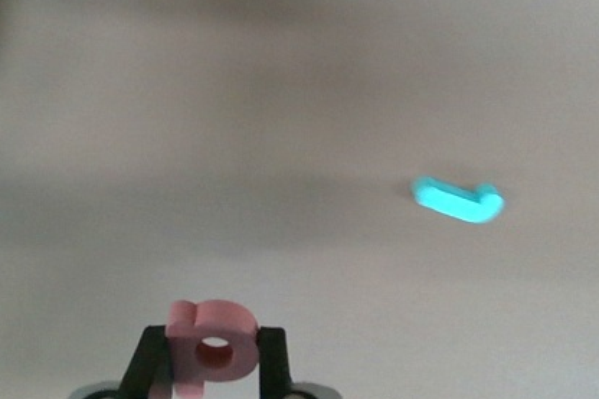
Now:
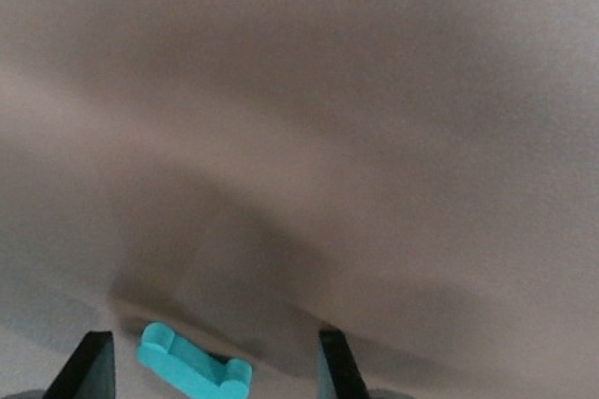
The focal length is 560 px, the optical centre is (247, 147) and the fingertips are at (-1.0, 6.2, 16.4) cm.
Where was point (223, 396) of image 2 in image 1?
[486, 208]
